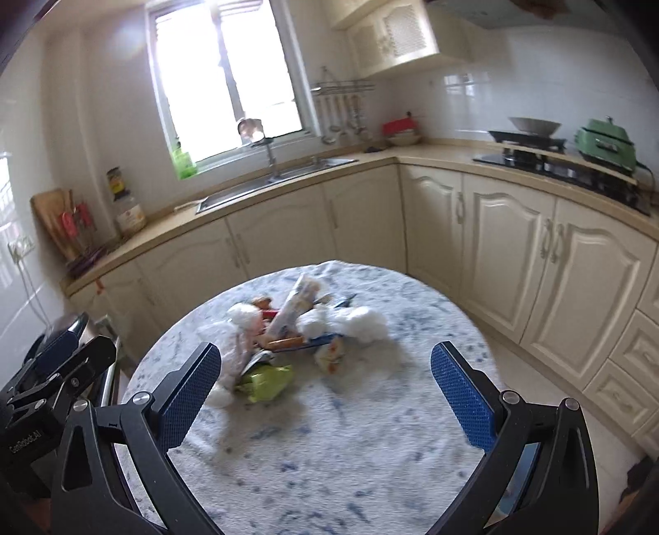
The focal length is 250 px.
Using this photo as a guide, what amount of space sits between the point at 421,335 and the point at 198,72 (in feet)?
5.476

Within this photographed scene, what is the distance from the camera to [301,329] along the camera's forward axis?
0.948 feet

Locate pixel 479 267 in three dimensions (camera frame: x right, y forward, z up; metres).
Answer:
(0.630, 0.889, 0.011)

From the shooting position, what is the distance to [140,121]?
2.958 feet

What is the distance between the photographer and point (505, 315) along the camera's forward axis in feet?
2.685

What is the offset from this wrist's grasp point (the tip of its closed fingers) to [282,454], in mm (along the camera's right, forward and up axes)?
(-41, 67, -142)

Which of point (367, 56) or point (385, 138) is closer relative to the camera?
point (367, 56)

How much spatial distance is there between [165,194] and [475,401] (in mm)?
1474

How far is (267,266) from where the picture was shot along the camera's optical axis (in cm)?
103.3

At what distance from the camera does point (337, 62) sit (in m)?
1.212

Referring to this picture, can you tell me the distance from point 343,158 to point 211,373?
133.7 centimetres

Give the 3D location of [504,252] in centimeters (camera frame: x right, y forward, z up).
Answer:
(65.0, 74.2, 6.6)

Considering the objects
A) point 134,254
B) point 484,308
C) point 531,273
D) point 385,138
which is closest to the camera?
point 531,273

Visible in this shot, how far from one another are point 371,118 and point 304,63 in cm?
57.3

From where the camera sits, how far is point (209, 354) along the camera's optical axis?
9.4 centimetres

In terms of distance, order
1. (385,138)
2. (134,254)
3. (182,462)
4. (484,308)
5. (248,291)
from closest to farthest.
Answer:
1. (182,462)
2. (248,291)
3. (134,254)
4. (484,308)
5. (385,138)

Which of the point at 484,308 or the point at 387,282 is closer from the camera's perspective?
the point at 387,282

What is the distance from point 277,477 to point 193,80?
5.608 ft

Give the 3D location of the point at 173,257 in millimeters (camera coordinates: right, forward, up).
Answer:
(-564, 840, 48)

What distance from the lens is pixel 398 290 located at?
37.5cm

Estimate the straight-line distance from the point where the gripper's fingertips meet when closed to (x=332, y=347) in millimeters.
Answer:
166

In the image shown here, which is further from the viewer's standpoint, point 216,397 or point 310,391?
point 310,391

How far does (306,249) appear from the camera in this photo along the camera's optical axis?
1081 millimetres

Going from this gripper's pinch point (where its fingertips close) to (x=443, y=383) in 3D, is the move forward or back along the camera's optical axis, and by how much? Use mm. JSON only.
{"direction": "back", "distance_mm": 38}

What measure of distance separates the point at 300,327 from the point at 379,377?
4.24 inches

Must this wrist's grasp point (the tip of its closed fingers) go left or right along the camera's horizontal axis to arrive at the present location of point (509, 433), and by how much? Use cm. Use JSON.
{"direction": "right", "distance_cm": 5.1}

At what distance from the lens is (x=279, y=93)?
1297 millimetres
